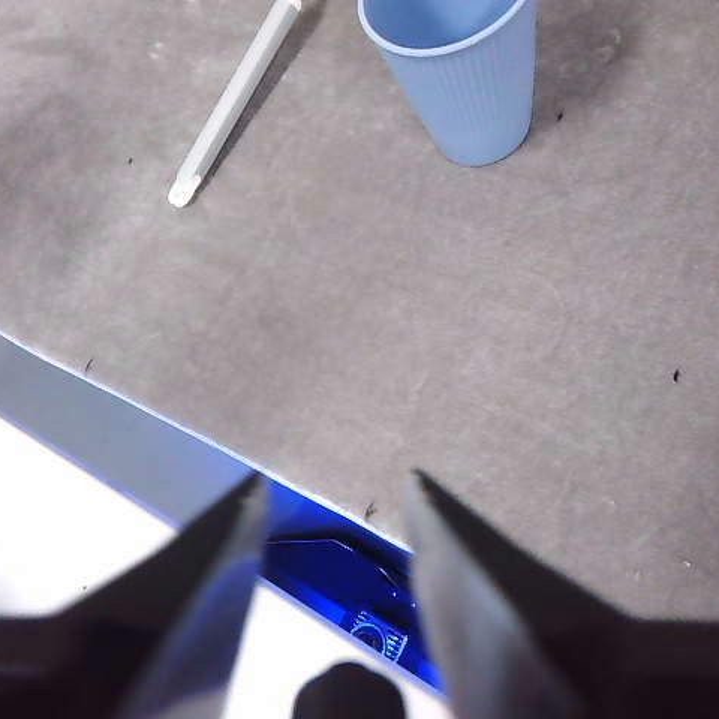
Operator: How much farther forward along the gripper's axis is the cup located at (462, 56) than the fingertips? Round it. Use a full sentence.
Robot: The remaining forward travel before the fingers are even with the cup located at (462, 56) is 21 cm.
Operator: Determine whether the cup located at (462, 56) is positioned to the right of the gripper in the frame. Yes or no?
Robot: yes
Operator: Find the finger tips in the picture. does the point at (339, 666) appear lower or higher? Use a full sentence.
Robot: The point at (339, 666) is lower in the picture.
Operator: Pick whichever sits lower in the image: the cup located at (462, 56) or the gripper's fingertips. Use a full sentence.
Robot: In the image, the gripper's fingertips appear lower than the cup located at (462, 56).
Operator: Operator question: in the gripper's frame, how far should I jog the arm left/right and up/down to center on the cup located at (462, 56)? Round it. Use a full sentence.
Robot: In the gripper's own frame, pointing the fingers straight at the cup located at (462, 56) calls for a shift of 5 cm to the right and 9 cm up.
